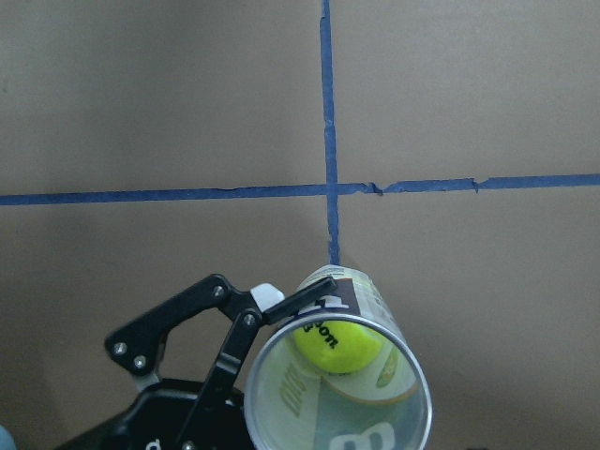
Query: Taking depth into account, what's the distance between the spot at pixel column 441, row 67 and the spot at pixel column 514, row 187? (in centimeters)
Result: 12.6
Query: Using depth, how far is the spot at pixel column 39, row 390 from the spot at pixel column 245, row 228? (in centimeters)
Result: 25.0
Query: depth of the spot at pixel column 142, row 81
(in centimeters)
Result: 41.6
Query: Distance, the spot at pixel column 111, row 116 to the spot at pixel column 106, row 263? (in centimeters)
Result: 14.1
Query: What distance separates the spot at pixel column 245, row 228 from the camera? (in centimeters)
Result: 40.0
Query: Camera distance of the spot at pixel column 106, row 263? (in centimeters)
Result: 41.0
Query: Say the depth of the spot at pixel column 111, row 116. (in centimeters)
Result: 41.8
